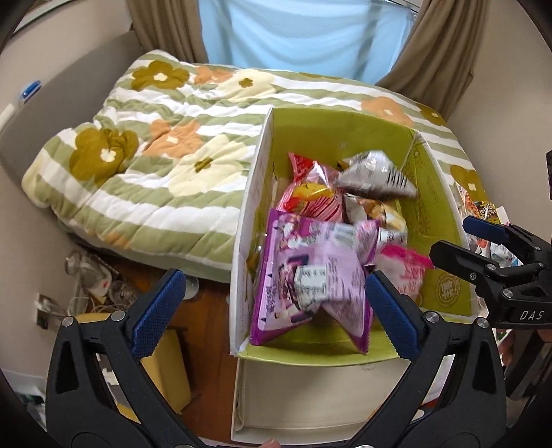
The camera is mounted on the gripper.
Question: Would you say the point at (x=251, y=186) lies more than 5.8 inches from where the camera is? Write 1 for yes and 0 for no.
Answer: 1

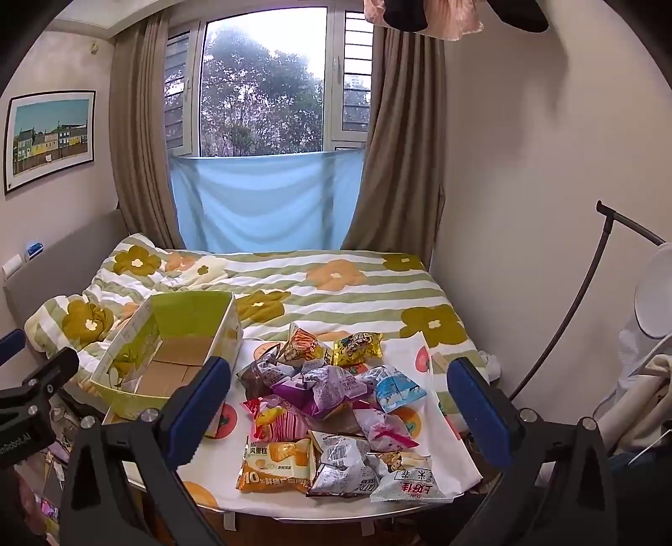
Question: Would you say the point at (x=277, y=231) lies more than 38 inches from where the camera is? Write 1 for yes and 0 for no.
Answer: 1

